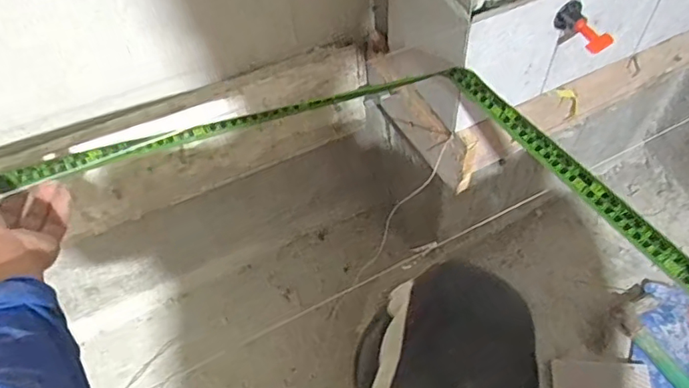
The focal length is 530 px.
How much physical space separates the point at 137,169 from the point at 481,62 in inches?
17.24

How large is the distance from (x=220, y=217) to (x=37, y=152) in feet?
0.963

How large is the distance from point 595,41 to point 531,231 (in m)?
0.486

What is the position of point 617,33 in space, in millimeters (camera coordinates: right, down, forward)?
(322, -189, 598)

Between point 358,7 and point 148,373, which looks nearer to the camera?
point 358,7

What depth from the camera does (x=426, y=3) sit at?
20.86 inches

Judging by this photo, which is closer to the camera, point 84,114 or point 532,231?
point 84,114

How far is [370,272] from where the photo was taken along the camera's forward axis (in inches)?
37.75

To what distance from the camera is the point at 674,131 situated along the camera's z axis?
91.4cm

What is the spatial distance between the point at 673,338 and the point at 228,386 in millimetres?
714

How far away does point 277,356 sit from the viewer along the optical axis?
34.80 inches

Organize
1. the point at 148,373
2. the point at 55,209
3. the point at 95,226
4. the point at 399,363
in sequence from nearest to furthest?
the point at 399,363, the point at 55,209, the point at 95,226, the point at 148,373

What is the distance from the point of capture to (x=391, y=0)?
0.605 meters

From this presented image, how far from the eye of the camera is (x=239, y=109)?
0.684 meters

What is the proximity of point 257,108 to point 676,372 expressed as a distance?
0.717m

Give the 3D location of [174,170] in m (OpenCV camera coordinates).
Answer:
(-0.217, -0.030, 0.723)

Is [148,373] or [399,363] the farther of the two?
[148,373]

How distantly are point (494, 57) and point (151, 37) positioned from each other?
0.358 m

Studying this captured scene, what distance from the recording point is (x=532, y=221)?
92.4 cm

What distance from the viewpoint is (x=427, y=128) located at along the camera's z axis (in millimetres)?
661

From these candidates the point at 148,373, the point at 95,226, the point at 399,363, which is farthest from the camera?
the point at 148,373

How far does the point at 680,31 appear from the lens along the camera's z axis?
2.161ft

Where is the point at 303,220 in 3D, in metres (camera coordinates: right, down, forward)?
(-0.069, 0.047, 0.957)
